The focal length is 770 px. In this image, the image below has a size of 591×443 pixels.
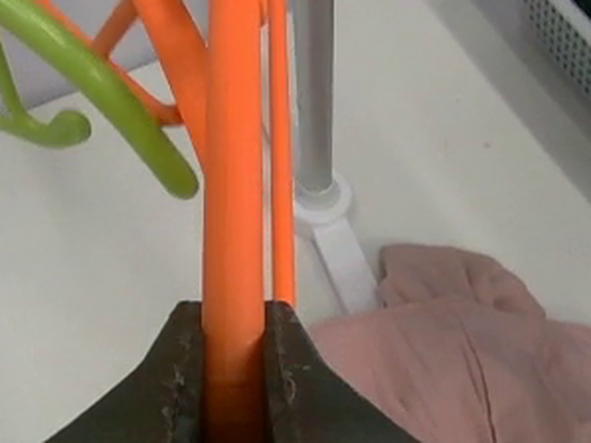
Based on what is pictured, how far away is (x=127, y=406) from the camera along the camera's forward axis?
0.091m

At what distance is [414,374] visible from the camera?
1.558 feet

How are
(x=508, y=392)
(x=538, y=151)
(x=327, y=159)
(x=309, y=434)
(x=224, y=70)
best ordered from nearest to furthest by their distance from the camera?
(x=309, y=434) < (x=224, y=70) < (x=508, y=392) < (x=327, y=159) < (x=538, y=151)

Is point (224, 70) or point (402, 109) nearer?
point (224, 70)

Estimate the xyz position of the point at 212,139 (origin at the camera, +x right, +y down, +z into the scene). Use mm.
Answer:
(-15, -14, 132)

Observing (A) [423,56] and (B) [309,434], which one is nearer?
(B) [309,434]

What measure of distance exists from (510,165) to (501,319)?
6.86 inches

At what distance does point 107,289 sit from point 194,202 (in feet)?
0.341

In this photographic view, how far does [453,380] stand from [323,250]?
6.45 inches

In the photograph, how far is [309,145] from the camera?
545 millimetres

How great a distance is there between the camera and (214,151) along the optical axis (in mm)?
130

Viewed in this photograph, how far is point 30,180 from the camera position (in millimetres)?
660

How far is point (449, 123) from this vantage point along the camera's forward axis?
0.684 metres

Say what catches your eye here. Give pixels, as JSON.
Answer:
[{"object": "orange hanger", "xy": [236, 143]}]

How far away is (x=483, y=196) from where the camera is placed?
2.109 ft

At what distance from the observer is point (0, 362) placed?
0.570 meters

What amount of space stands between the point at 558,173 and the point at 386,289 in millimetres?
200

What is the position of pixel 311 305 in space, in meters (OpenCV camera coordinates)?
(0.011, 0.063, 0.587)
